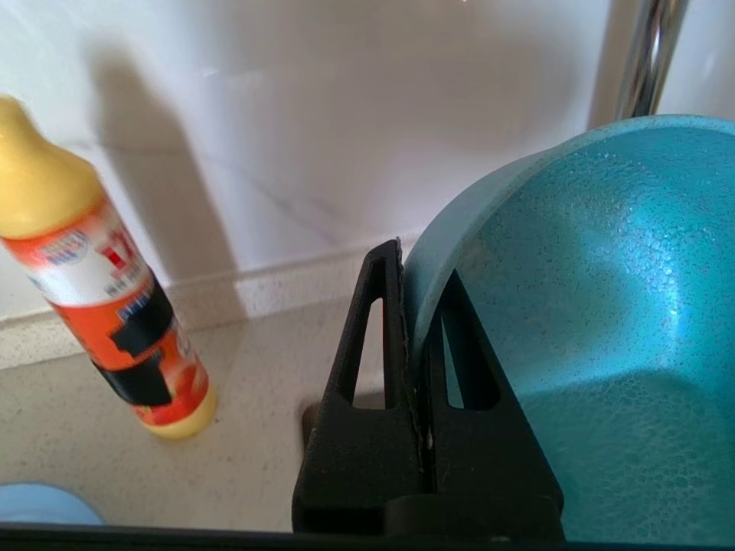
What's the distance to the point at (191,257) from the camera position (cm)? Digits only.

40.8

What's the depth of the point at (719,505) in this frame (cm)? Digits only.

15.2

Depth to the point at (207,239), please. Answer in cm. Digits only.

40.2

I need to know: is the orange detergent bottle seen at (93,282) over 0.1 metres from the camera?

yes

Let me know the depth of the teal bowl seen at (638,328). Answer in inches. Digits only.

6.9

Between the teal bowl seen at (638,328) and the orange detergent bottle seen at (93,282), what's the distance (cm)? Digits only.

25.0

